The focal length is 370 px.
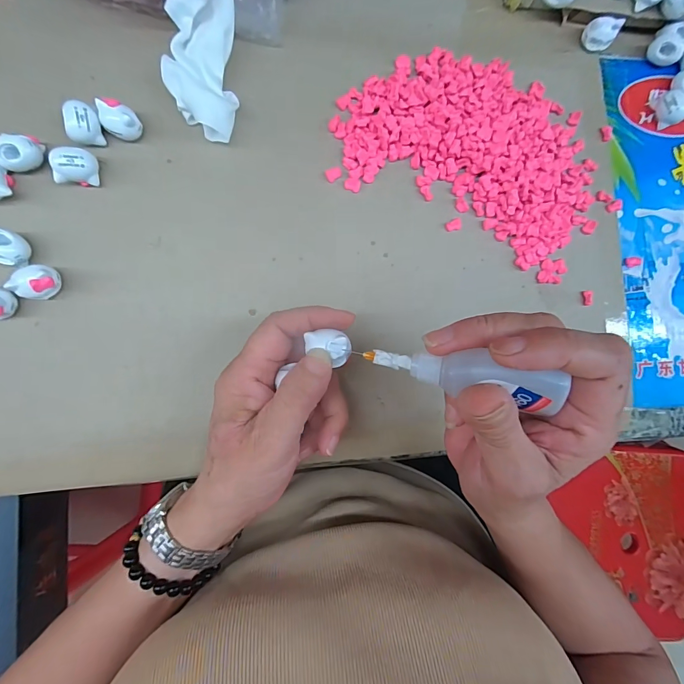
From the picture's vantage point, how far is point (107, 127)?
0.250m

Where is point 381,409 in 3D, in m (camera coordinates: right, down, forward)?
(0.030, 0.050, 0.276)

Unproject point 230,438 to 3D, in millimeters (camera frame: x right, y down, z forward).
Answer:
(-58, 50, 197)

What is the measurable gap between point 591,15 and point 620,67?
48 millimetres

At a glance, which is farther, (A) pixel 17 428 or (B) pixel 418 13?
(B) pixel 418 13

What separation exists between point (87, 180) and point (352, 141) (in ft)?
0.602

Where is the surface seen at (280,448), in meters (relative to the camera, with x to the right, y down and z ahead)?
(-0.031, 0.055, 0.195)

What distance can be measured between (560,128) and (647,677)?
0.403m

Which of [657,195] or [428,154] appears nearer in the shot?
[428,154]

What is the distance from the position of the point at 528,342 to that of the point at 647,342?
23.7cm

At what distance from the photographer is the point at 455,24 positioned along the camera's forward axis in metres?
0.294

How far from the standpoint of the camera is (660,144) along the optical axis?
12.01 inches

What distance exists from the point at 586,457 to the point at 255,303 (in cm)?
21.6

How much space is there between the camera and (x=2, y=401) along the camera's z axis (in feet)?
0.818

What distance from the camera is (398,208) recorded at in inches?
10.93

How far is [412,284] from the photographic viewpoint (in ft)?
0.914

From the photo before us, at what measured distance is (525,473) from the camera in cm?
15.8

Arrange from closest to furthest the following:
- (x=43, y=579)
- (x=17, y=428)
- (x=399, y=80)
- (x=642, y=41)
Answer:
1. (x=17, y=428)
2. (x=399, y=80)
3. (x=642, y=41)
4. (x=43, y=579)

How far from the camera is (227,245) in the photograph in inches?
10.55

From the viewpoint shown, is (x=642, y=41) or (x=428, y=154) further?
(x=642, y=41)

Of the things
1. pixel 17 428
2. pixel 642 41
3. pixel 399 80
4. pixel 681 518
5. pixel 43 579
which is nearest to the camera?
pixel 17 428

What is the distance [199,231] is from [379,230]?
130mm

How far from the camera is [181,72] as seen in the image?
24.4 centimetres
